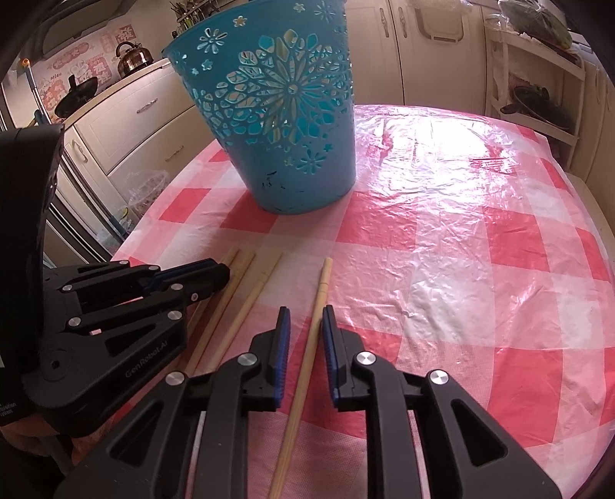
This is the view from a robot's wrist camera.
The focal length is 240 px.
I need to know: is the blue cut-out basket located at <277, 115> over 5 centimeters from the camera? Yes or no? yes
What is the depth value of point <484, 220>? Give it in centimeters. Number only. 13.9
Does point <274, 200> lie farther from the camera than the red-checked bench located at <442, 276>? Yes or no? yes
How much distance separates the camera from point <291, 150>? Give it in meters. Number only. 0.140
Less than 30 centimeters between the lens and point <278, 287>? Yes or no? yes
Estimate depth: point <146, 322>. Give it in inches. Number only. 3.2
